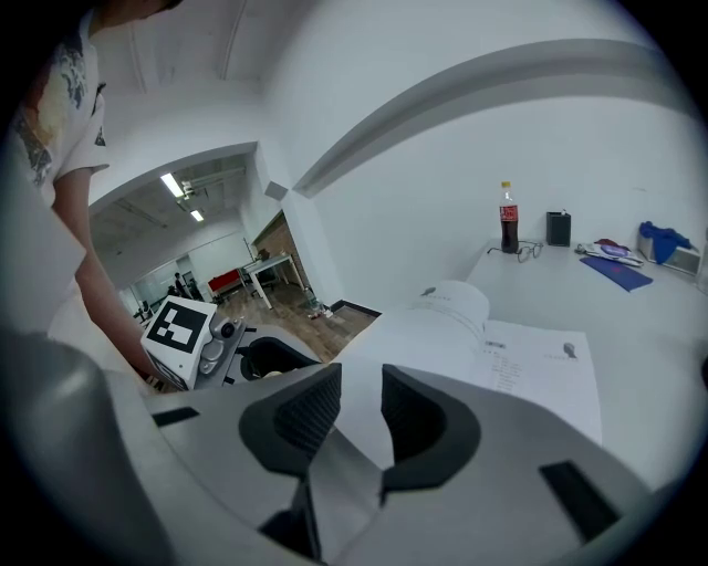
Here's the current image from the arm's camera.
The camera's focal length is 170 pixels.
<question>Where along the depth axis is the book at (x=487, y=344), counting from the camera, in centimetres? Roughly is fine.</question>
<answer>20cm</answer>
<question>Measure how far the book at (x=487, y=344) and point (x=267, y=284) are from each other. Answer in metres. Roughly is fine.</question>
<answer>4.80m</answer>
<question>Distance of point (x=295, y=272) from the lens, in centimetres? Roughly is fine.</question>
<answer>304cm</answer>
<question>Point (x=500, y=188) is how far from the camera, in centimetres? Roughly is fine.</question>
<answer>53cm</answer>
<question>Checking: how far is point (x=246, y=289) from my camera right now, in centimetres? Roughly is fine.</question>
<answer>477cm</answer>
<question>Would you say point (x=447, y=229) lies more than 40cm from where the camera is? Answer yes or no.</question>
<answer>yes</answer>
